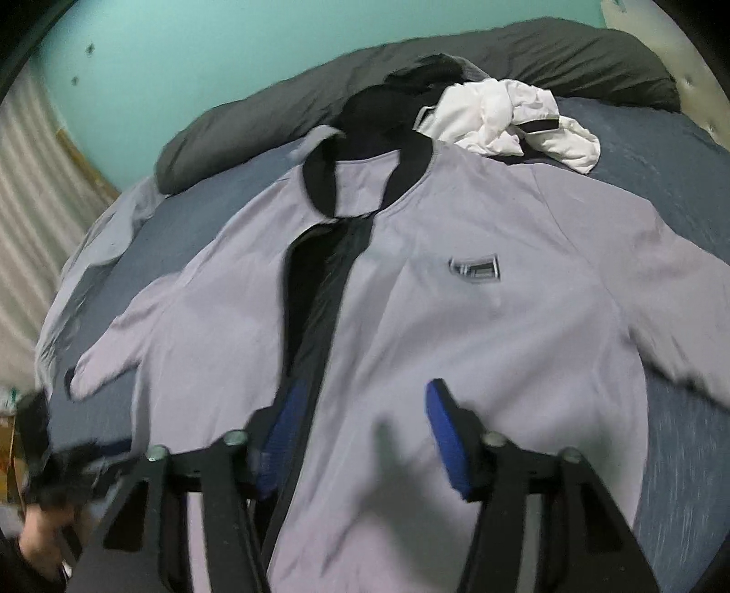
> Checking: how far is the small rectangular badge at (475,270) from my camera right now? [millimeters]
200 millimetres.
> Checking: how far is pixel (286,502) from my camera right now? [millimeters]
149 millimetres.
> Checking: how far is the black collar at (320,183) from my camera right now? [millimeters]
320 millimetres.
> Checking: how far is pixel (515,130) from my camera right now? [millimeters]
256 millimetres.
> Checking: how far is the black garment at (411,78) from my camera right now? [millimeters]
398 millimetres.
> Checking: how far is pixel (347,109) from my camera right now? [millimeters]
366 millimetres.
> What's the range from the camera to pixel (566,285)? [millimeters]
164 millimetres.
